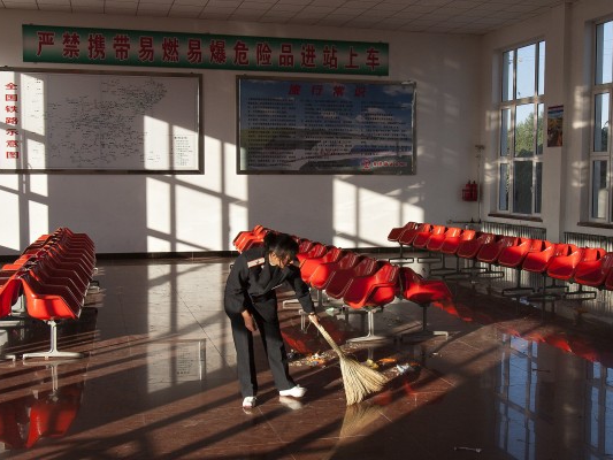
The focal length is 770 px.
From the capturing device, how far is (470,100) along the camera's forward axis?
1503 centimetres

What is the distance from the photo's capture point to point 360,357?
20.4ft

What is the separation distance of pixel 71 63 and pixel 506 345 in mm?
9200

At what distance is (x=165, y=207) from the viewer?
44.1 ft

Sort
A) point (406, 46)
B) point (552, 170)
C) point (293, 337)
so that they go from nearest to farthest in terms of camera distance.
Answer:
point (293, 337), point (552, 170), point (406, 46)

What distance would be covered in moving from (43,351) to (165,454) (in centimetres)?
275

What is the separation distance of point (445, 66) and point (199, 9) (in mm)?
4973

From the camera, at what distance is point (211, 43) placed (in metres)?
13.5

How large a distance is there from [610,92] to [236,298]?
8674 mm

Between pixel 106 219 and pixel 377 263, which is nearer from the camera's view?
pixel 377 263

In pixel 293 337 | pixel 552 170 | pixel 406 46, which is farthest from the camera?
pixel 406 46

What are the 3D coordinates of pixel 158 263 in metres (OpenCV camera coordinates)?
(-2.45, 0.56, 12.61)

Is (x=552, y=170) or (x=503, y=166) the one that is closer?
(x=552, y=170)

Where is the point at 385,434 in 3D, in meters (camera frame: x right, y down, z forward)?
(0.45, 1.15, 4.32)

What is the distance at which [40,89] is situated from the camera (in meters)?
12.7

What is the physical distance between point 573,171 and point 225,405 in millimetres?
8777

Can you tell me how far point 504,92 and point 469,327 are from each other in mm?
8265

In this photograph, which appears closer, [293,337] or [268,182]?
[293,337]

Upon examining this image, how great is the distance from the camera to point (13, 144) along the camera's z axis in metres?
12.6

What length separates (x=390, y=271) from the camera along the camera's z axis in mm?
6703

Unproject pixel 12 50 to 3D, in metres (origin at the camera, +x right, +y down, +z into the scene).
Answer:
(-4.84, -2.96, 12.52)

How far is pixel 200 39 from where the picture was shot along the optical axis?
13.4m

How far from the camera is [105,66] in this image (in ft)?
42.5
